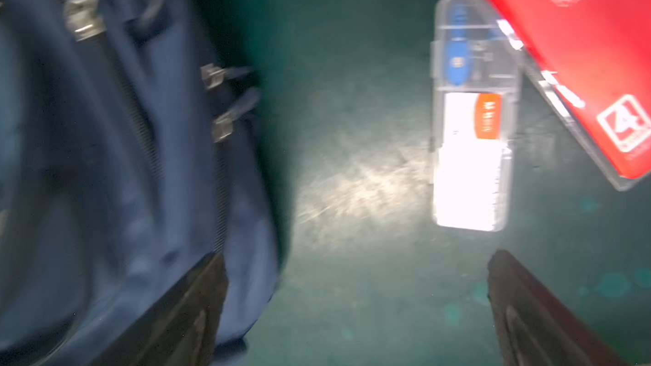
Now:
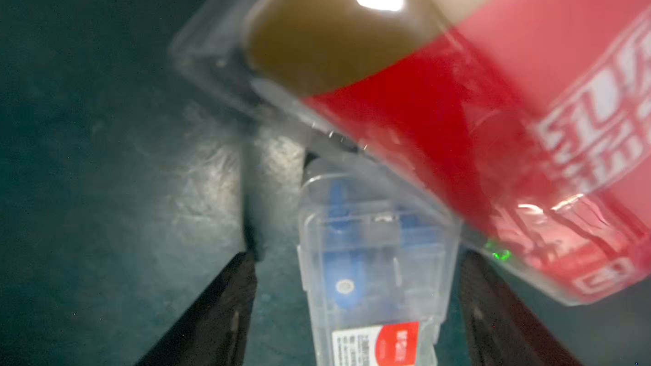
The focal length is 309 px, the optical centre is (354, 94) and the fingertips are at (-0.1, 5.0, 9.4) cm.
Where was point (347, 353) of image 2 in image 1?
[455, 115]
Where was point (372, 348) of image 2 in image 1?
[471, 113]
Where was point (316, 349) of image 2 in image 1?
[437, 114]
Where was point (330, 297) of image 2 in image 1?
[448, 70]
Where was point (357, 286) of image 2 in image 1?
[464, 62]
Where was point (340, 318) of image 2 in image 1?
[451, 88]
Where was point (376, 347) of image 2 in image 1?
[474, 113]
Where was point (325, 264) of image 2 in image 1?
[446, 41]
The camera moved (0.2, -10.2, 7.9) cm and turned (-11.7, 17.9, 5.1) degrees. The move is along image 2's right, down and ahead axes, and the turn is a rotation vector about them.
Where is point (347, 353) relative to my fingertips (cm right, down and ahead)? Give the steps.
Match in image 1: (455, 115)
Lens distortion: small
With the camera's turn undone = (455, 115) rotated by (11.7, -17.9, -5.1) degrees = (354, 47)
Shift in y = 47 − 353 = -306 px
Pixels from centre = 47 − 94 = -47 px
Depth = (focal length × move down − pixels from centre × move ahead) / shift = (309 × (-10.2) − (-47) × 7.9) / (-306) = (-3151.8 − (-371.3)) / (-306) = -2780.5 / (-306) = 9.1 cm
Right of the camera ≈ -0.2 cm
Down from the camera ≈ 7.2 cm
From the fingertips = (right, down, depth) − fingertips = (-0.2, 7.2, 9.1) − (-0.1, 5.0, 9.4) = (-0.1, 2.2, -0.3) cm
Between the fingers? maybe
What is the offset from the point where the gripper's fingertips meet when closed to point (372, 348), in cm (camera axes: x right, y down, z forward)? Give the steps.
Match in image 1: (471, 113)
Lens distortion: small
With the camera's turn undone = (471, 113) rotated by (11.7, -17.9, -5.1) degrees = (368, 44)
Shift in y = 44 − 348 = -304 px
Pixels from centre = 44 − 94 = -50 px
Depth = (focal length × move down − pixels from centre × move ahead) / shift = (309 × (-10.2) − (-50) × 7.9) / (-304) = (-3151.8 − (-395)) / (-304) = -2756.8 / (-304) = 9.1 cm
Right of the camera ≈ 0.5 cm
Down from the camera ≈ 7.0 cm
From the fingertips = (right, down, depth) − fingertips = (0.5, 7.0, 9.1) − (-0.1, 5.0, 9.4) = (0.6, 2.0, -0.3) cm
Between the fingers? maybe
